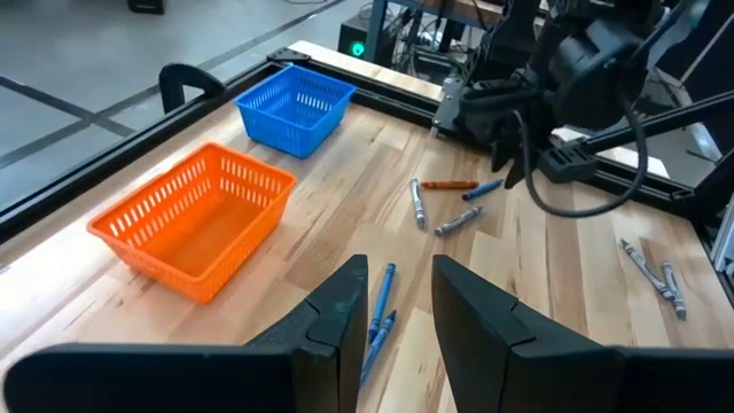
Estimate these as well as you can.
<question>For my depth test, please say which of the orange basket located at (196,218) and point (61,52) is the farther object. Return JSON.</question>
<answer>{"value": "point (61,52)"}</answer>
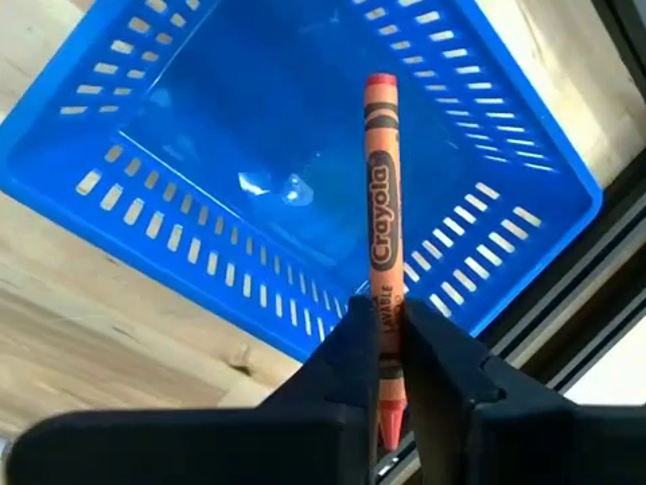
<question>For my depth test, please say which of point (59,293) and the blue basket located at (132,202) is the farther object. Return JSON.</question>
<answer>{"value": "point (59,293)"}</answer>
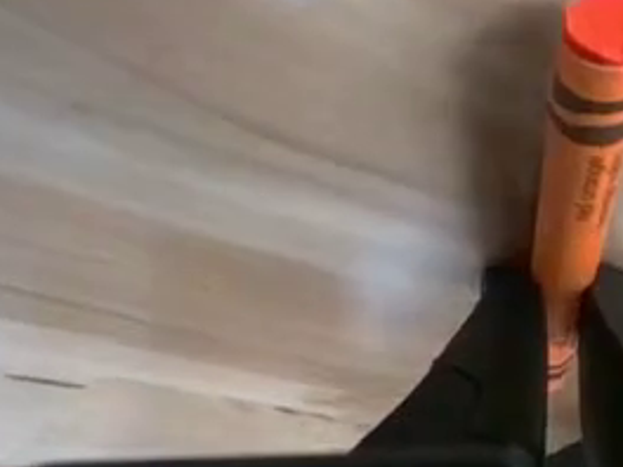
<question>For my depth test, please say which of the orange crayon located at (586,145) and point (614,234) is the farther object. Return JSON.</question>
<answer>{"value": "point (614,234)"}</answer>
